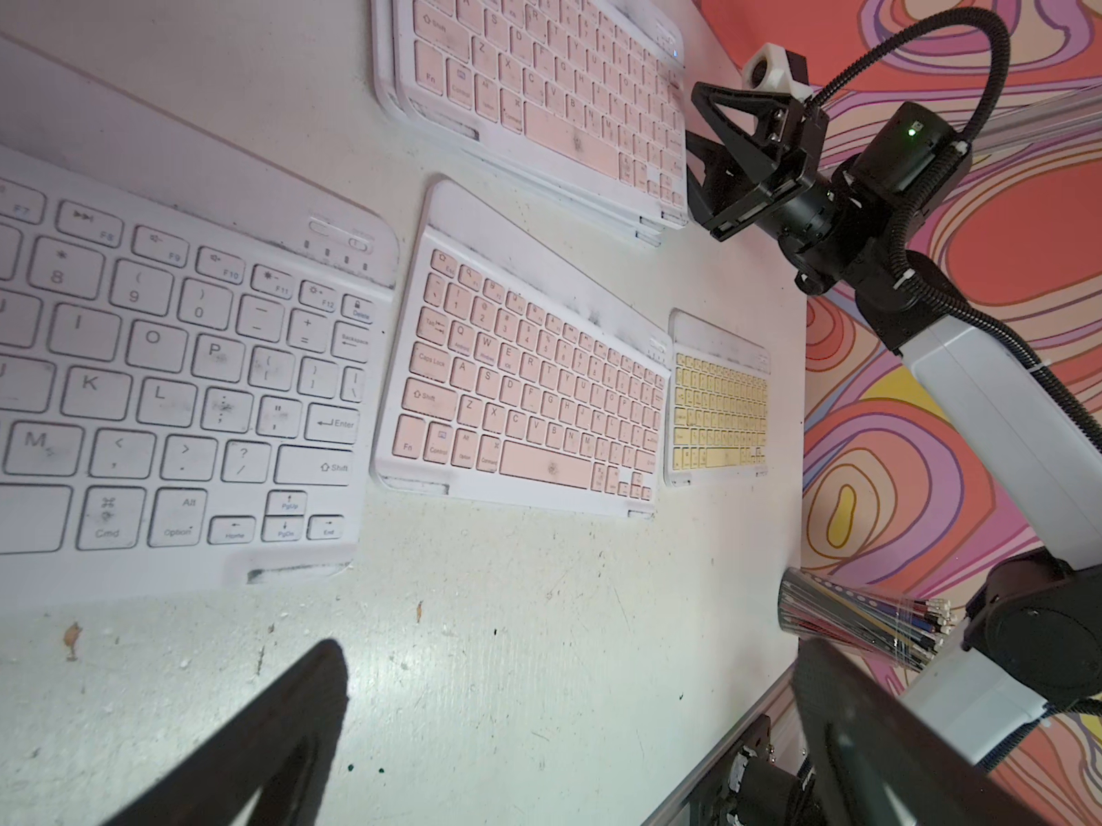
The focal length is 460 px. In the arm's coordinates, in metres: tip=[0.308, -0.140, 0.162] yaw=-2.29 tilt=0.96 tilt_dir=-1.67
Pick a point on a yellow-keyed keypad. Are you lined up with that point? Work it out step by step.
Yellow-keyed keypad: at (721, 397)
Spot straight below the gripper: (300, 544)
Gap right in the image ~ 0.402 m
Gap up in the image ~ 0.069 m
Image right, in the arm's axes = (cos(yaw), sin(yaw)) = (cos(-2.29), sin(-2.29)) = (-0.659, -0.752)
Image up, in the arm's axes = (-sin(yaw), cos(yaw)) = (0.752, -0.659)
Move = gap right * image right + gap up * image up = 0.402 * (-0.659, -0.752) + 0.069 * (0.752, -0.659) = (-0.213, -0.348) m
New position = tip + move = (0.308, -0.140) + (-0.213, -0.348) = (0.095, -0.488) m
Length of the move = sqrt((-0.213)**2 + (-0.348)**2) = 0.408 m
Lined up (within 0.02 m)? 0.408 >= 0.02, so no
